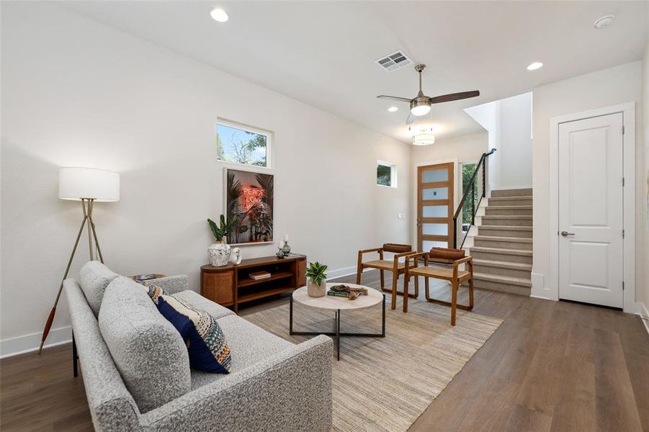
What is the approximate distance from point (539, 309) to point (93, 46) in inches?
225

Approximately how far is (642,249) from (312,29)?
4484 mm

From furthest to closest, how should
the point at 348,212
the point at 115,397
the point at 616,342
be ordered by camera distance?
1. the point at 348,212
2. the point at 616,342
3. the point at 115,397

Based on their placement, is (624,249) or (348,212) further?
(348,212)

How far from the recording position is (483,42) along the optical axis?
3.02 meters

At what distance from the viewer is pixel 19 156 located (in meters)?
2.39

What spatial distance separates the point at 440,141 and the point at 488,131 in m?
1.05

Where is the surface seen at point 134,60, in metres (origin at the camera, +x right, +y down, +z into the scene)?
(-2.01, -1.65, 2.97)

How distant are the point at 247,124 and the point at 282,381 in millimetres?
3552

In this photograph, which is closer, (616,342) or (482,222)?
(616,342)

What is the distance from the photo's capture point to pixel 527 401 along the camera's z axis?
5.90ft

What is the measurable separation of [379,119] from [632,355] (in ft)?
15.1

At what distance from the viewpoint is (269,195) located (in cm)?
412

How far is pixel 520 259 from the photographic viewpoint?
4.47 m

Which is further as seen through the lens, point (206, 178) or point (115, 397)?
point (206, 178)

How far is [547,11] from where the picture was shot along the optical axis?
8.42 feet

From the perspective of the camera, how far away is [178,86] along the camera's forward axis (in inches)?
129

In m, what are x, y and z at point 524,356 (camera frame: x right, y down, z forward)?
(1.68, 1.18, 2.36)

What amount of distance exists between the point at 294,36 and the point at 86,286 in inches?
112

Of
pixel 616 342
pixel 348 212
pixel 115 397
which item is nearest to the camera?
pixel 115 397

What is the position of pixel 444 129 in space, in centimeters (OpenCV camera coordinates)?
(259, -188, 609)

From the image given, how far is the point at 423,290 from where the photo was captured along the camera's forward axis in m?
4.31

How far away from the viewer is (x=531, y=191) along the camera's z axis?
617cm
